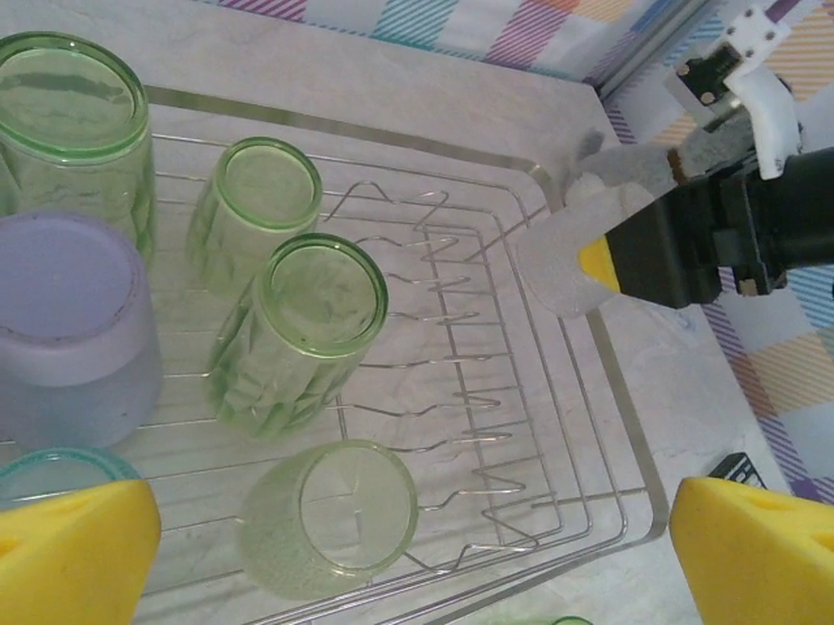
If something struck the teal cup at (x=46, y=472) on its left as seen in the photo, would the teal cup at (x=46, y=472) move toward the edge or the middle of the frame?
(A) the middle (B) the edge

(A)

Which side of the photo, top or bottom, should a crop start from so that the smaller green cup at (x=254, y=195) disappears before the teal cup at (x=46, y=472)?
(A) top (B) bottom

(A)

After applying np.flipud to the image, which would appear higher, the teal cup at (x=46, y=472) or the large green cup at (x=72, y=117)?
(A) the large green cup (B) the teal cup

(B)

To centre the smaller green cup at (x=254, y=195) by extending the frame, which side should I extend, left or right?
(A) right (B) left

(B)

Sliding the ribbed green cup at (x=306, y=326) away from the large green cup at (x=72, y=117)? Push it left or right, as the camera sees it?
(A) right (B) left

(A)

